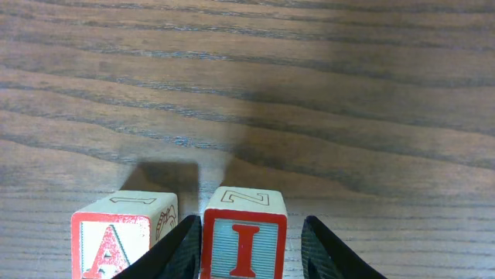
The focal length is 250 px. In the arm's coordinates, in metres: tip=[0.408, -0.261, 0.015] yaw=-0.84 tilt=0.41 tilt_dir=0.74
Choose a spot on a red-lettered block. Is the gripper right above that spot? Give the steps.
Red-lettered block: pixel (244, 231)
Spot straight below the gripper: (246, 229)
Error right in the image ≈ -0.001 m
Error up in the image ≈ 0.003 m
Image right, in the arm's axes = (cos(yaw), sin(yaw)) = (cos(-0.84), sin(-0.84)) = (0.667, -0.745)
Image up, in the arm's axes = (-sin(yaw), cos(yaw)) = (0.745, 0.667)
Move = error right × image right + error up × image up = -0.001 × (0.667, -0.745) + 0.003 × (0.745, 0.667) = (0.002, 0.003) m
Goal = tip + move = (0.408, -0.261) + (0.002, 0.003) = (0.410, -0.258) m
Length of the move = √(0.002² + 0.003²) = 0.004 m
Lined up (within 0.02 m)? 0.004 < 0.02, so yes
